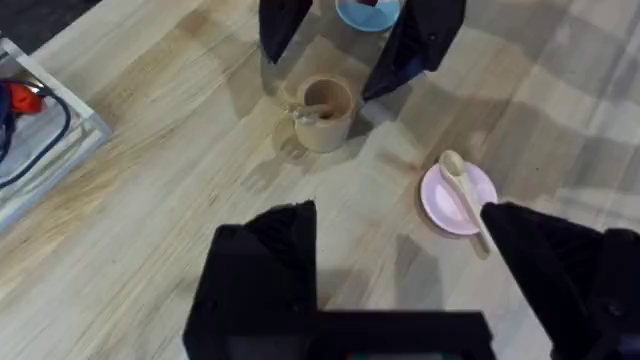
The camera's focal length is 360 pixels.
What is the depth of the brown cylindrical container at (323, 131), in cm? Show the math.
Actual span: about 7.6 cm
Opposite edges: (321, 152), (327, 75)
Span in the image = sqrt((327 - 321)^2 + (152 - 75)^2) = 77 px
Depth = focal length * actual span / span in the image = 360 * 7.6 / 77 = 35.5 cm
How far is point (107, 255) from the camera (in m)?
0.33
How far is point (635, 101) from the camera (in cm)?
44.5
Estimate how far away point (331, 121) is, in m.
0.33
